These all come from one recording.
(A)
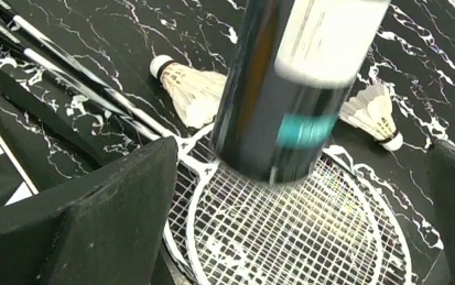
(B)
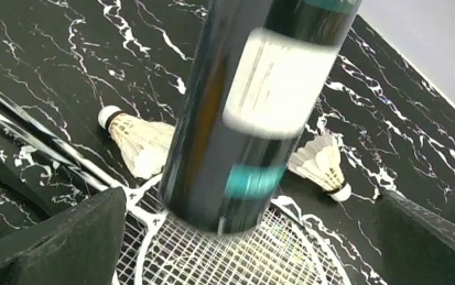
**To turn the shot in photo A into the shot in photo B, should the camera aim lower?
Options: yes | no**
no

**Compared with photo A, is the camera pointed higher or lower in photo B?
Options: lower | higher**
higher

